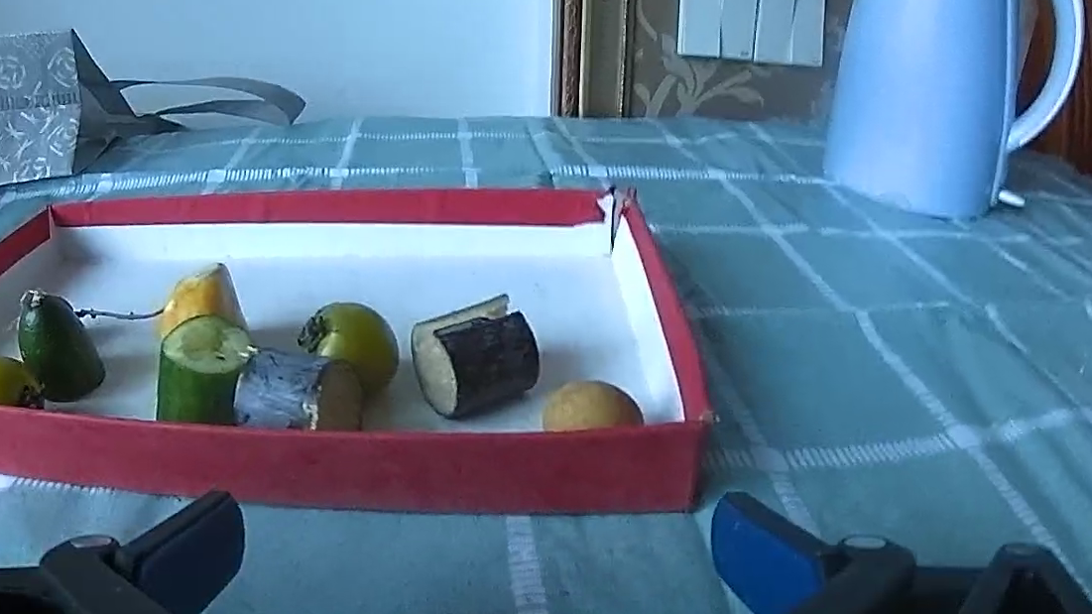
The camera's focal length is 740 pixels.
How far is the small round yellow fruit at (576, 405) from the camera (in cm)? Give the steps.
True size ≈ 2.9 cm
Edge pixels: (543, 408), (634, 401)
Size in the image = √((634 − 543)² + (408 − 401)²) = 91 px
Distance from the camera = focal length × true size ÷ size in the image = 740 × 2.9 ÷ 91 = 23.6 cm
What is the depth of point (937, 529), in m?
0.200
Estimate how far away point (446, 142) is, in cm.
58.5
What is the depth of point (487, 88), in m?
0.783
